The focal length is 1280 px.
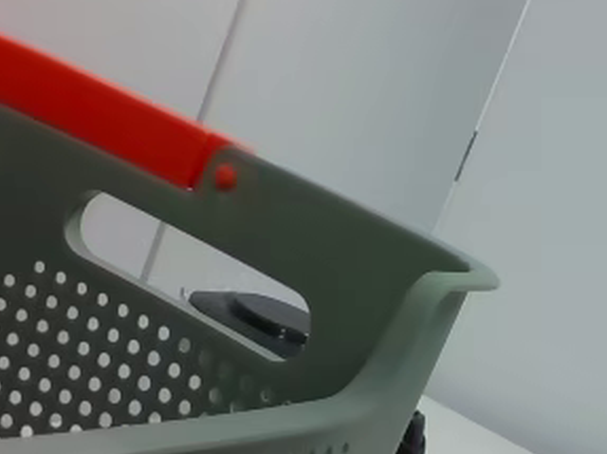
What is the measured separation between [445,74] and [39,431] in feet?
1.761

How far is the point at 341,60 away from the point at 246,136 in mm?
102

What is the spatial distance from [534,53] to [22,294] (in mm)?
619

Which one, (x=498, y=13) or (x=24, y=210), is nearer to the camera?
(x=24, y=210)

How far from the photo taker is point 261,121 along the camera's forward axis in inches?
29.97

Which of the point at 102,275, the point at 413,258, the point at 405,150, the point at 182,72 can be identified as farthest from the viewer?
the point at 405,150

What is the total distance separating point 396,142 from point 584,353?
239 millimetres

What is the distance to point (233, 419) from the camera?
0.938 ft

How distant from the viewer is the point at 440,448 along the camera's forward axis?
0.902 m

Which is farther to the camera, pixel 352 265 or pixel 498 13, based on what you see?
pixel 498 13

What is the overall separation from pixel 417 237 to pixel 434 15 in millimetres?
509

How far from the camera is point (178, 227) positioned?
1.561ft

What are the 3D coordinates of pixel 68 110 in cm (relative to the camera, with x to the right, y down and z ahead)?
(-8.8, -4.3, 49.9)

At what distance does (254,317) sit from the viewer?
0.532m

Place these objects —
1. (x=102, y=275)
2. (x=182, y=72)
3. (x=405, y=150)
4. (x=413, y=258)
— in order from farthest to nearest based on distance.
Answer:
1. (x=405, y=150)
2. (x=182, y=72)
3. (x=102, y=275)
4. (x=413, y=258)

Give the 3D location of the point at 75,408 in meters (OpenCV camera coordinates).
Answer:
(-0.086, 0.069, 0.490)

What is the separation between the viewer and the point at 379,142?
901mm

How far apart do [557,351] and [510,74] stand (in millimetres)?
226

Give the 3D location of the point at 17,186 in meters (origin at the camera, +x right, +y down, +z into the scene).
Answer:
(-0.108, -0.015, 0.504)

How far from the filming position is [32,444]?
0.232 metres

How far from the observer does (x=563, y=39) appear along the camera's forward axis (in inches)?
39.92

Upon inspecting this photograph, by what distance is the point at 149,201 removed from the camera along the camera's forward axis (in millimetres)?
482

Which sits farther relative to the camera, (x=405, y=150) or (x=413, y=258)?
(x=405, y=150)
